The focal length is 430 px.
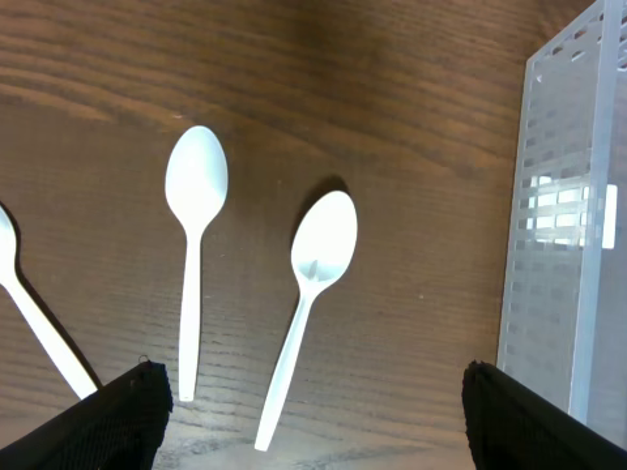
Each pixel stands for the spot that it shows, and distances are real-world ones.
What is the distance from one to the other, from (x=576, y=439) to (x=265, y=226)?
8.81 inches

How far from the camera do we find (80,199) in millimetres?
256

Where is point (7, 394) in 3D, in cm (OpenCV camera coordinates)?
(-18.2, 9.5, 24.8)

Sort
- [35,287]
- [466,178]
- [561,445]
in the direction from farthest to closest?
[466,178] → [35,287] → [561,445]

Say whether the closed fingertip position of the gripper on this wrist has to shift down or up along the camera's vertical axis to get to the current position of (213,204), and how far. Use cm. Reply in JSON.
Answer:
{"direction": "up", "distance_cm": 5.3}

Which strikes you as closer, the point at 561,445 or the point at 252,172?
the point at 561,445

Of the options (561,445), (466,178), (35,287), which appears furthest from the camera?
(466,178)

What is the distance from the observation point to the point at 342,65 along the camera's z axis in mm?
280

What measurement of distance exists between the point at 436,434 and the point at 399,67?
24.8cm

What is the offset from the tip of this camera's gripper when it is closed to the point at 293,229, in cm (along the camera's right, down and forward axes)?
(-1.2, -3.8, 17.8)

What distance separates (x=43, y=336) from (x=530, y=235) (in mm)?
304

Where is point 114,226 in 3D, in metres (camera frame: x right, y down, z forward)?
(-0.122, -0.005, 0.258)

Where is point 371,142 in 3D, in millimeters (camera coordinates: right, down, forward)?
(38, -61, 281)

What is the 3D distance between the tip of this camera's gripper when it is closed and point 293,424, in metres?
0.196

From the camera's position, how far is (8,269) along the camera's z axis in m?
0.247

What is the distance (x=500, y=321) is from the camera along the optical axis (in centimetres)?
29.1

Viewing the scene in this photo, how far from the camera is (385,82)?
28.4cm

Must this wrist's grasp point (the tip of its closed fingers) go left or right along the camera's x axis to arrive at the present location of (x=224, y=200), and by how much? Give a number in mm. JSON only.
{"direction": "left", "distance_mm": 54}

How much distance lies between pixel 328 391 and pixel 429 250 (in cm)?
11.4

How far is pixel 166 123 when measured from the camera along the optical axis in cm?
26.4

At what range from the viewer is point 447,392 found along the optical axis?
11.20 inches

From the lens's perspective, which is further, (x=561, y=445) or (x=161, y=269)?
(x=161, y=269)

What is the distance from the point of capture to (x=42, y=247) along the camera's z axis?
0.828 feet

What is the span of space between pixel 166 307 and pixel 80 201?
0.083m

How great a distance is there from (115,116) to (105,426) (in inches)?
9.12

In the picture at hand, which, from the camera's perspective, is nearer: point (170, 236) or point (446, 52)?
point (170, 236)

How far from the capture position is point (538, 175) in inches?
10.42
